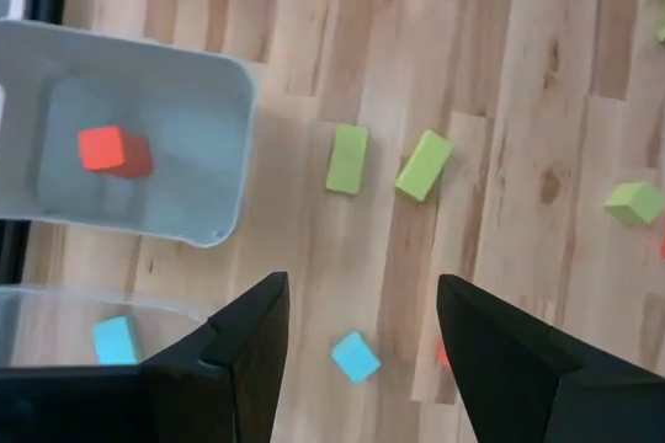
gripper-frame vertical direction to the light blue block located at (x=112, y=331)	down
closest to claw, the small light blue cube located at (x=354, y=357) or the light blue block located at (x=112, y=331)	the small light blue cube
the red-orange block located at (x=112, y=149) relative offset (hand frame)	18 cm to the left, 1 cm up, 19 cm forward
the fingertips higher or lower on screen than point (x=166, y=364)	higher
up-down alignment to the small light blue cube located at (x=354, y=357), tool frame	17 cm down
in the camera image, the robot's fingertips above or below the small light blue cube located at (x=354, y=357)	above
